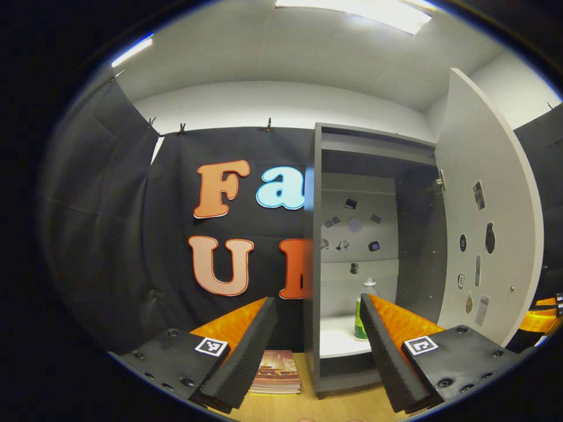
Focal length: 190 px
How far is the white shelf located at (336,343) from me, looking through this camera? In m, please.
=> ~0.361m.
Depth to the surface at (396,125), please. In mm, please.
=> ~1416mm.
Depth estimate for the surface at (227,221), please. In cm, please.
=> ~78.8cm.
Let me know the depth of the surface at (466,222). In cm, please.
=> ~25.9cm.
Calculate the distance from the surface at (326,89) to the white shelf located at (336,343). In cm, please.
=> ~213.4cm.
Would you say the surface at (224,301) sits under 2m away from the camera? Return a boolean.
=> True
